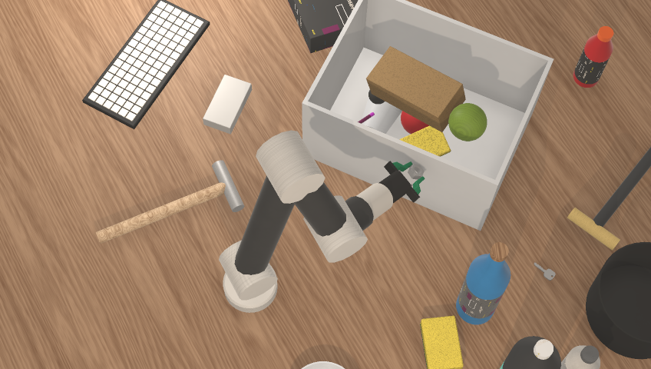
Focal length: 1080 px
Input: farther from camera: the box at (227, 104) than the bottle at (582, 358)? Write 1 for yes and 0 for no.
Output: 1
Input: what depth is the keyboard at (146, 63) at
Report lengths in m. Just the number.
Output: 2.33
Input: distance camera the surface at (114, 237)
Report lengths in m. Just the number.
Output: 2.16
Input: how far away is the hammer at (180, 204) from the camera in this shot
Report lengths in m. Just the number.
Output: 2.18
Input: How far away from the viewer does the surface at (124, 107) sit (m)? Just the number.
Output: 2.28
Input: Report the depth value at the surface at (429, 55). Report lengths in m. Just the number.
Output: 2.28
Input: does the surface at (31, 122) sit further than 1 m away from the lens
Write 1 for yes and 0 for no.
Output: 1
